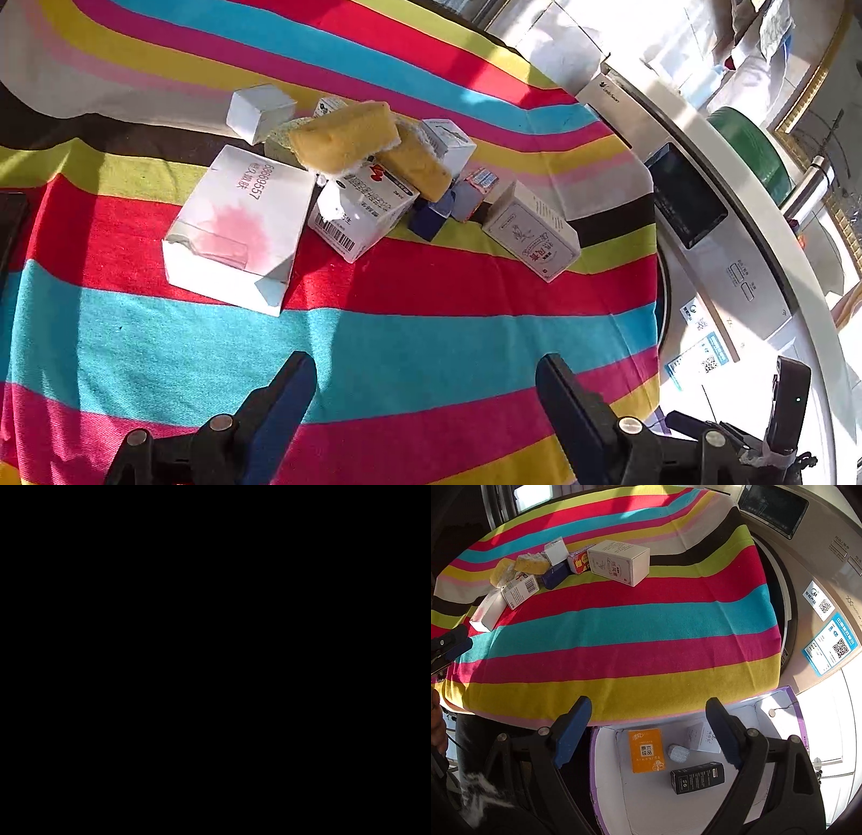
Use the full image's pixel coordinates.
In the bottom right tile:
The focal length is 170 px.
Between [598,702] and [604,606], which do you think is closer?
[598,702]

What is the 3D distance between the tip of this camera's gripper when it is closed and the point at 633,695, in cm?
3.8

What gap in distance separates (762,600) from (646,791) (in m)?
0.359

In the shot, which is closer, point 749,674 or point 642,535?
point 749,674

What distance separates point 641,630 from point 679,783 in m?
0.235

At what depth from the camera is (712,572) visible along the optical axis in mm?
264

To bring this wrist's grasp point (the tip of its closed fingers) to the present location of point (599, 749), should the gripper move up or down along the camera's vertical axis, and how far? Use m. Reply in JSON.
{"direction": "down", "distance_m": 0.087}

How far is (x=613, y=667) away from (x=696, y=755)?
217 mm

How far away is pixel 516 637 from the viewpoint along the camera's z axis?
0.192 m

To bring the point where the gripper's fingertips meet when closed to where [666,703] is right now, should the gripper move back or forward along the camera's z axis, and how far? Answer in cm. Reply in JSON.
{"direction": "forward", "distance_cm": 3.0}

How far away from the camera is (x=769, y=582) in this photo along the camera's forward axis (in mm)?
204

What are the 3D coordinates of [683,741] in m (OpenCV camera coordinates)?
(0.057, 0.152, 0.247)

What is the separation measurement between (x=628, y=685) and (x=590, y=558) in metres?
0.220

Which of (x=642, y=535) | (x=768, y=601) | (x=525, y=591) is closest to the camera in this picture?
(x=768, y=601)

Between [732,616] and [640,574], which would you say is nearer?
[732,616]

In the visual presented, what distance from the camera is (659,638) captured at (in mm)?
197

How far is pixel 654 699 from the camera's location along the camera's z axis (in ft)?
0.527

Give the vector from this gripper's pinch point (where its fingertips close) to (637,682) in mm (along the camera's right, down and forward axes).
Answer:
(-14, -5, 39)

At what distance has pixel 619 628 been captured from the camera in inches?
7.99

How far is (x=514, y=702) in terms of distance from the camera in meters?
0.145

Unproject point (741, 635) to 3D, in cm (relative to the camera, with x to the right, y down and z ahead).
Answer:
(12.6, -2.2, 20.4)

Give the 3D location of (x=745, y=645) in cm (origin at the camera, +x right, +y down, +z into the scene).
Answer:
(12.8, -0.8, 19.6)

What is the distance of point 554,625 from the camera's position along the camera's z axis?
0.671 feet

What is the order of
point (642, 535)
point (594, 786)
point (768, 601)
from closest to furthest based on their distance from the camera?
point (594, 786) → point (768, 601) → point (642, 535)

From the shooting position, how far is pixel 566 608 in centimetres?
22.1

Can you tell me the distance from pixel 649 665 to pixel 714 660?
76mm

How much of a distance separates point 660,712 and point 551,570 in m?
0.288
